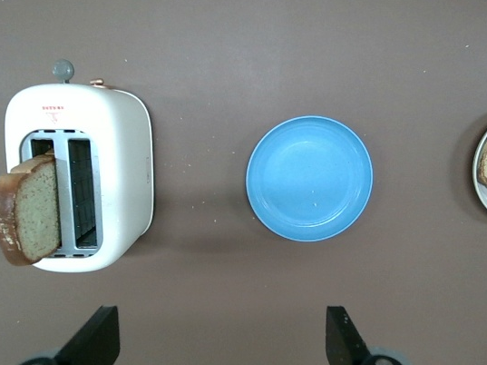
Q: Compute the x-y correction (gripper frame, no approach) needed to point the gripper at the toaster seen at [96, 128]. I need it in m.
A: 0.158 left, 0.100 up
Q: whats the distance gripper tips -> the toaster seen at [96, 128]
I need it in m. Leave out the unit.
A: 0.302
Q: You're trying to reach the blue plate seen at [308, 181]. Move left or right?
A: right
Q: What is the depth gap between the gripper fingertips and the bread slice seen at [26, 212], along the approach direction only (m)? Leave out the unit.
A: 0.187
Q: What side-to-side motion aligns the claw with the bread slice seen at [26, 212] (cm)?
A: 21.0 left
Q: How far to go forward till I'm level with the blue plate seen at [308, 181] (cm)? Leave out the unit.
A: 40.5
